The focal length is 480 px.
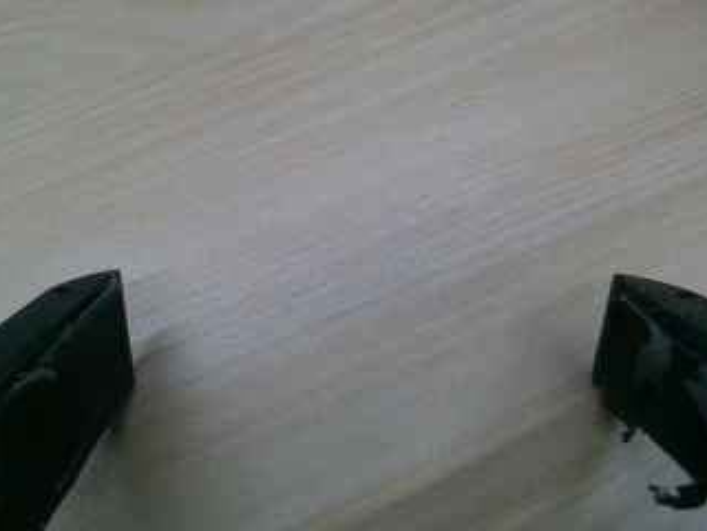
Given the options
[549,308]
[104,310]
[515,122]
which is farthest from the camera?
[515,122]

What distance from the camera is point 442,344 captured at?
104 mm

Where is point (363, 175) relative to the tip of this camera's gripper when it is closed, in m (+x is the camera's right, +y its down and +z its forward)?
(0.001, -0.030, 0.008)

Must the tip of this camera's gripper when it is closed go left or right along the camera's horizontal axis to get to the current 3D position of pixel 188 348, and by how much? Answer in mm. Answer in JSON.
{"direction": "left", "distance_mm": 36}

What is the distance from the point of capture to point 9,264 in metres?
0.106

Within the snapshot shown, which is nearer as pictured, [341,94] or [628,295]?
[628,295]

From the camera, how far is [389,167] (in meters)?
0.124

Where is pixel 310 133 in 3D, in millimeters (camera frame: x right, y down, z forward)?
(-12, -35, 127)

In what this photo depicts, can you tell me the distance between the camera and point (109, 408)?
7.9 centimetres

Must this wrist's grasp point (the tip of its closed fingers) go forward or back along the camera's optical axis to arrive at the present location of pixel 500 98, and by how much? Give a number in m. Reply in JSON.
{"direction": "forward", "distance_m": 0.022}

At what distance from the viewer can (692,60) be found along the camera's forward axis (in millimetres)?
146

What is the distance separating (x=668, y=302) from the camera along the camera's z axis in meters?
0.076

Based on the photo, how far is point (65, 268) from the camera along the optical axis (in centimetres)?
10.7

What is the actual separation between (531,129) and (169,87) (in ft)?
0.329

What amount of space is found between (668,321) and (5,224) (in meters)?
0.138

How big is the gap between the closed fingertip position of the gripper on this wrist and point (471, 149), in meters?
0.050

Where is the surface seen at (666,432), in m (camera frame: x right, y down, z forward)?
(0.046, 0.025, 0.074)

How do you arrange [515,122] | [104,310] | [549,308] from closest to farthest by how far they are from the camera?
[104,310], [549,308], [515,122]

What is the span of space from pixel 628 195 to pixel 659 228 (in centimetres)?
1.1

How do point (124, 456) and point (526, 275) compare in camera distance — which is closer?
point (124, 456)

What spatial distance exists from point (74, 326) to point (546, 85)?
0.133 meters

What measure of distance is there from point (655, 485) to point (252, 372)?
3.17 inches

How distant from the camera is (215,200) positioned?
11.7 centimetres

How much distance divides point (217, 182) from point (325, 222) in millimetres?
30

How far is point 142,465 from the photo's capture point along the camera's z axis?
0.090 m

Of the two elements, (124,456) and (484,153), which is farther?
(484,153)

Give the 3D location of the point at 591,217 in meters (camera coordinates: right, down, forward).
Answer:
(0.057, -0.012, 0.120)
